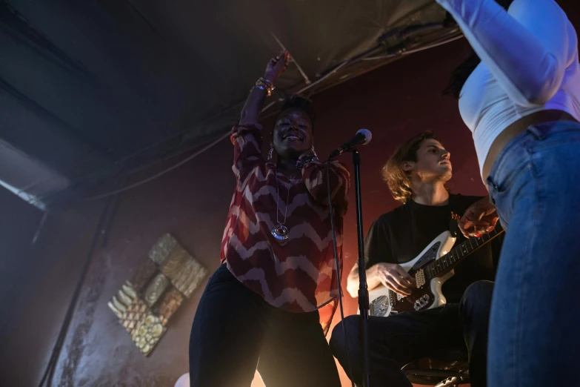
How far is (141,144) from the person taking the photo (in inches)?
176

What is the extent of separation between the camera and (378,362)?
1375 millimetres

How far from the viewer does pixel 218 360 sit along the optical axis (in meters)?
1.26

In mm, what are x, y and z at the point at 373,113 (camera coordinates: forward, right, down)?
(3084, 612, -582)

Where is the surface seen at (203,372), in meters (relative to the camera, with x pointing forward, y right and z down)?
(1.24, -0.25, 0.53)

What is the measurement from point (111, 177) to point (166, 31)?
1.91m

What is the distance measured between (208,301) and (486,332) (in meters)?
0.89

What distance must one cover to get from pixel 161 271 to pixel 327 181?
232 centimetres

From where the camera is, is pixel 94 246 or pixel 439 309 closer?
pixel 439 309

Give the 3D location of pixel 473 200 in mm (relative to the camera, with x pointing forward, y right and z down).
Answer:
(2123, 924, 35)

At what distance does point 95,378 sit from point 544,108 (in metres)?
3.45

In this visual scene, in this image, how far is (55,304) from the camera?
3926 millimetres

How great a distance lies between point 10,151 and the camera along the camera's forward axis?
4.39 m

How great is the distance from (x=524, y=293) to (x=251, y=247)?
1007 millimetres

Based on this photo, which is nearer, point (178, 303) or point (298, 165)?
point (298, 165)

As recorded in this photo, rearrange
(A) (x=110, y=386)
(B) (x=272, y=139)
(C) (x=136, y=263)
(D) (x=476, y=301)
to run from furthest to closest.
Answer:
(C) (x=136, y=263) > (A) (x=110, y=386) > (B) (x=272, y=139) > (D) (x=476, y=301)

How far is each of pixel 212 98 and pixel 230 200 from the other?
110cm

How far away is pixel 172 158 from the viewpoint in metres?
4.24

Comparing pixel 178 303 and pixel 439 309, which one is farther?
pixel 178 303

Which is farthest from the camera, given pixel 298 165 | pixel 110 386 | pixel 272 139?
pixel 110 386

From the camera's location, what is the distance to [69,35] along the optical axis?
3316mm

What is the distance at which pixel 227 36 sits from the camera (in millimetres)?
3385

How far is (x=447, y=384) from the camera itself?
160 cm
